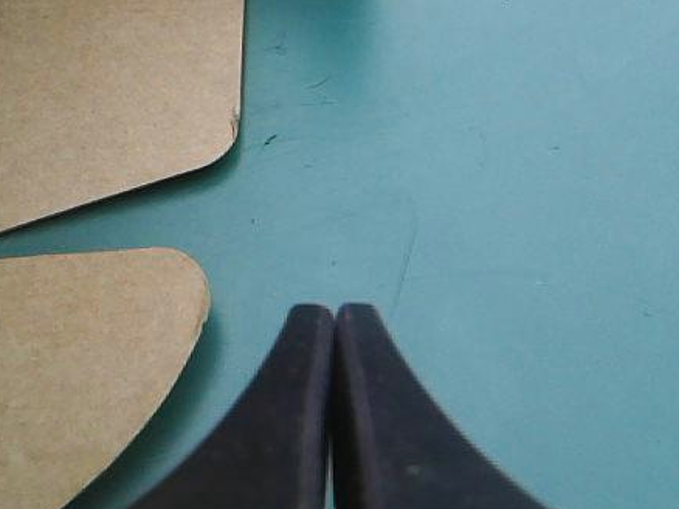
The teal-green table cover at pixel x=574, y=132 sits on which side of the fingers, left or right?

right

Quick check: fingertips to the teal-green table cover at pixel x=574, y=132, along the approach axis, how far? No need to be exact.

0.16m

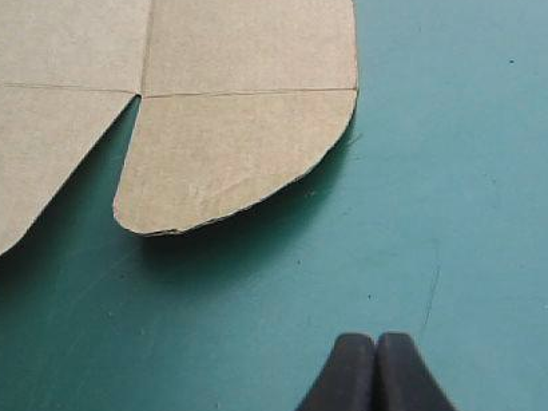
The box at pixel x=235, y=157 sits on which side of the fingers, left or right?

left

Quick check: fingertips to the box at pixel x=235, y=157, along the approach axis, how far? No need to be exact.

0.16m

